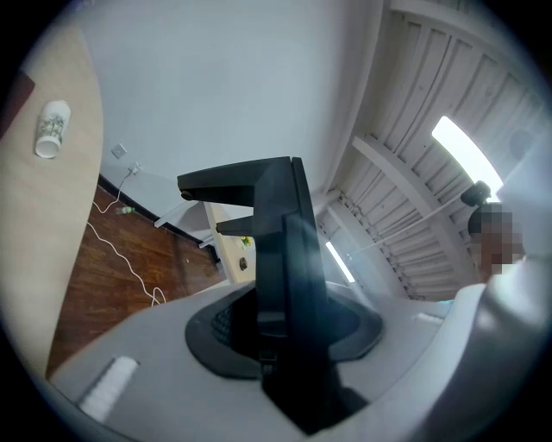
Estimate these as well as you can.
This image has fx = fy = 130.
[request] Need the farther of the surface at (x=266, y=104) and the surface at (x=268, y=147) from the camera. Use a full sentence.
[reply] Looking at the surface at (x=266, y=104) and the surface at (x=268, y=147), the one further back is the surface at (x=268, y=147).
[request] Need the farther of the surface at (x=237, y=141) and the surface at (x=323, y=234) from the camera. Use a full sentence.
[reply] Looking at the surface at (x=237, y=141) and the surface at (x=323, y=234), the one further back is the surface at (x=323, y=234).
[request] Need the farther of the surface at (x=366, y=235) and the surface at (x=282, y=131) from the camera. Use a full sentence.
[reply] Looking at the surface at (x=366, y=235) and the surface at (x=282, y=131), the one further back is the surface at (x=366, y=235).
